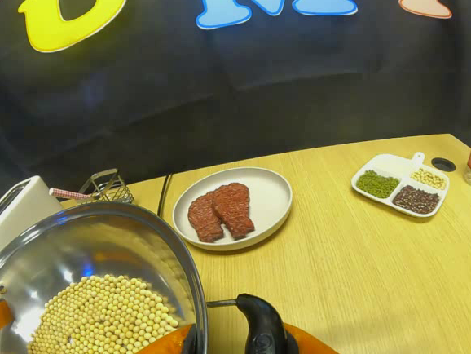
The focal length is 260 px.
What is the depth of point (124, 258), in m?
0.21
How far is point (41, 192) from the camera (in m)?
0.42
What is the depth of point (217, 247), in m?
0.38
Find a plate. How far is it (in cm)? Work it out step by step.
Position in the image: (267, 184)
Edge pixels: (173, 208), (289, 208)
Span in the image = 289 − 173 = 116 px
Physical span ≈ 20.1 cm
Distance from the camera = focal length × physical span / span in the image = 260 × 20.1 / 116 = 45.1 cm
